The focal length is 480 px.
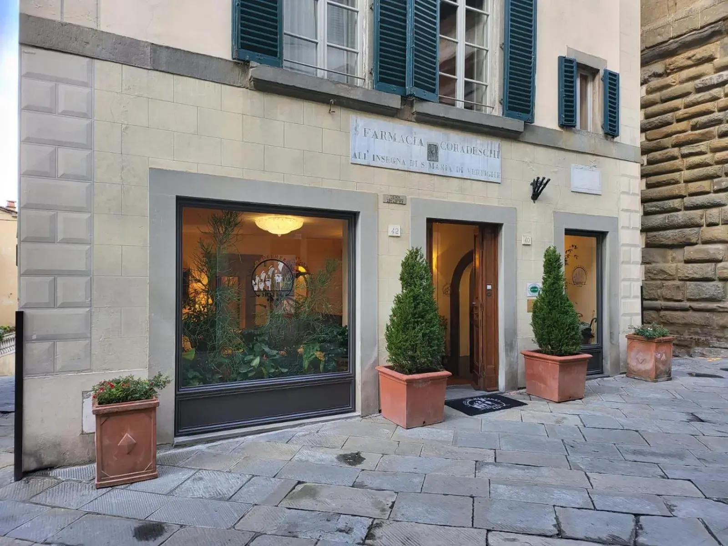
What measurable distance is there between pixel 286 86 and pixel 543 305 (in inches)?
170

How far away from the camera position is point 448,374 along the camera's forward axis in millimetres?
5512

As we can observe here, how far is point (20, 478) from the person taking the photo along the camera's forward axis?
4.04 meters

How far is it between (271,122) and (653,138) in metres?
8.96

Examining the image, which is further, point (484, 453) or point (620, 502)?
point (484, 453)

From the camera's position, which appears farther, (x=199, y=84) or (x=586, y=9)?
(x=586, y=9)

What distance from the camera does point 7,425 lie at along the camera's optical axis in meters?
5.65

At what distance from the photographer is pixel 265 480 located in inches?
158

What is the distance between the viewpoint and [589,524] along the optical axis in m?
3.30

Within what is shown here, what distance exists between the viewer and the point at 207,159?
16.3 ft

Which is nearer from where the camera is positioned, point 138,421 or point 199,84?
point 138,421

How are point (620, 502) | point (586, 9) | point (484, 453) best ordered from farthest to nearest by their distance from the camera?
point (586, 9) > point (484, 453) > point (620, 502)

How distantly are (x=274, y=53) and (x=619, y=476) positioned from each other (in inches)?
210

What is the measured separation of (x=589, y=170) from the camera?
7.83 metres

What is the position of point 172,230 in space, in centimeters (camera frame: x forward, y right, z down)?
(479, -191, -43)

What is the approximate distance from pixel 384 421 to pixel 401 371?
2.09ft

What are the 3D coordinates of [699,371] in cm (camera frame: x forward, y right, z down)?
(830, 581, 171)

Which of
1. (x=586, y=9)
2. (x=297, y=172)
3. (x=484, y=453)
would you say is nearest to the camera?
(x=484, y=453)

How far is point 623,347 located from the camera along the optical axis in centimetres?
820

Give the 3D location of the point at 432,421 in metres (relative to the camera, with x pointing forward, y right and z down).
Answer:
(5.50, 0.79, 1.70)

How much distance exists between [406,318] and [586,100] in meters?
5.45

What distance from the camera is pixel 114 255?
453 centimetres

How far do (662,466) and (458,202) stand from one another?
3773mm
